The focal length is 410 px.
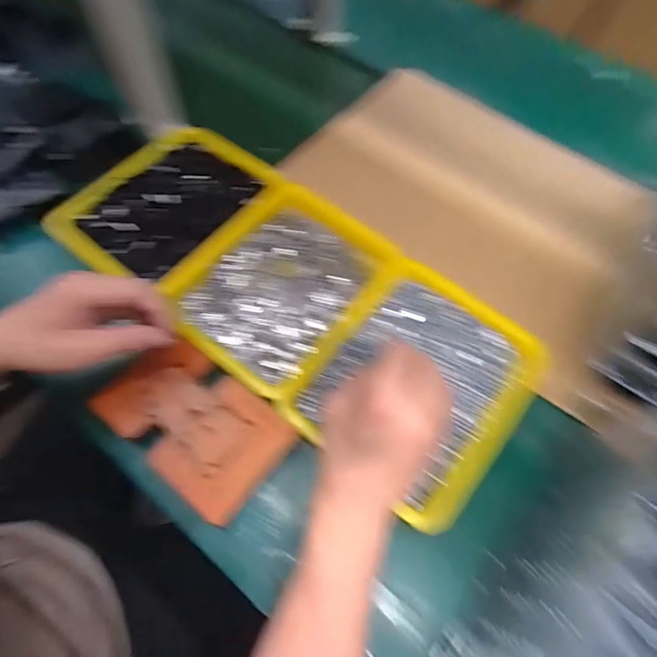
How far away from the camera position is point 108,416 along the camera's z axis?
1.176ft

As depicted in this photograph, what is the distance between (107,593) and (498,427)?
432 mm

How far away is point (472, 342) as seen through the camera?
0.41 meters

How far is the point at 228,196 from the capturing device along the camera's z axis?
487mm

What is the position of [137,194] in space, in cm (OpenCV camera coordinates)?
(-22.5, -15.8, 47.8)

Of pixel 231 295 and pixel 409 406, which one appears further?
pixel 231 295

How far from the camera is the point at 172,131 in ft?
1.71

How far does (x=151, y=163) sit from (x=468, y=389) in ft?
1.47

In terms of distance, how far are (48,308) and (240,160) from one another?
0.30 meters

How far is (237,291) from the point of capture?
1.449 feet

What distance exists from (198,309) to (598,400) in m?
0.40

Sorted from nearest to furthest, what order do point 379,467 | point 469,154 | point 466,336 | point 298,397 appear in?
point 379,467 → point 298,397 → point 466,336 → point 469,154

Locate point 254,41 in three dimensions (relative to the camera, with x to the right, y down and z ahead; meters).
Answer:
(-0.142, -0.554, 0.785)

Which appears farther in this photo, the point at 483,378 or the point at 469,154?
the point at 469,154

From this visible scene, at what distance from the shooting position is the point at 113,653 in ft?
1.26

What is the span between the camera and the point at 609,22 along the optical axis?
4.880 feet

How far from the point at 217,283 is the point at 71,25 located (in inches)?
19.10

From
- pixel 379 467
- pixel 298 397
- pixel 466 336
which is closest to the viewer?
pixel 379 467

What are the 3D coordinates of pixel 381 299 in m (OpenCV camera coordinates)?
(0.057, -0.031, 0.436)

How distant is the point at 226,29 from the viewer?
2.505ft

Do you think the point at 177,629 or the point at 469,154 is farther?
the point at 469,154

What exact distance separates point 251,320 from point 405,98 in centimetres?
40.0

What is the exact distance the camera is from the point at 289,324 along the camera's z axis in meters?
0.43
